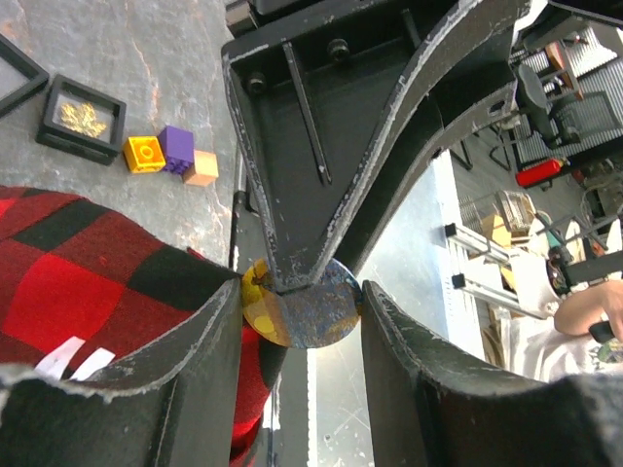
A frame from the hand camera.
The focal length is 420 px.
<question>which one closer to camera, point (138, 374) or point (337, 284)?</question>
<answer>point (138, 374)</answer>
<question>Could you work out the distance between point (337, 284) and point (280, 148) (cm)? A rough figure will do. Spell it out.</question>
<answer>five centimetres</answer>
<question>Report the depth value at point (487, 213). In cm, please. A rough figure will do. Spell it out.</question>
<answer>two hundred sixty-four centimetres</answer>
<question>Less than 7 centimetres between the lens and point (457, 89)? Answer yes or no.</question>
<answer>no</answer>
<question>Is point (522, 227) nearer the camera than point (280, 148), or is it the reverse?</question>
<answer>point (280, 148)</answer>
